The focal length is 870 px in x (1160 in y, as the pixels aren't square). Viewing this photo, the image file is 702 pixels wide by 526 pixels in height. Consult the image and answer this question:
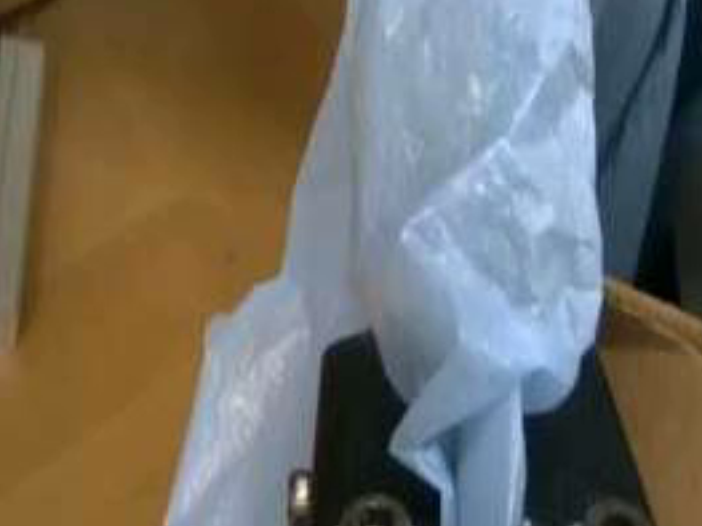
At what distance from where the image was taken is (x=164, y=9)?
1.091m

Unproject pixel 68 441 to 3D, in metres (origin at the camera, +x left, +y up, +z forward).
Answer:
(0.263, -0.125, 0.803)

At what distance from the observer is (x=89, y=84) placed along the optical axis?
1.002 metres

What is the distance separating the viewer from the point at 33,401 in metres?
0.810

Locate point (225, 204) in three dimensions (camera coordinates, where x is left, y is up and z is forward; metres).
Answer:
(0.141, 0.049, 0.984)

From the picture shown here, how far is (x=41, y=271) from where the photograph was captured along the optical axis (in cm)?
87.5

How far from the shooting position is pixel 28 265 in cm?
87.3

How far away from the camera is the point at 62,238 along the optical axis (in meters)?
0.898

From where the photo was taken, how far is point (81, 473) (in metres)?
0.792

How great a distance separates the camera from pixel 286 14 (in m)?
1.157

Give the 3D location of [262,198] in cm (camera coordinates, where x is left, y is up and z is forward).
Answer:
(10.1, 5.4, 100.3)

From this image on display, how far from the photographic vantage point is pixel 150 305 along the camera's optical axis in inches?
35.25
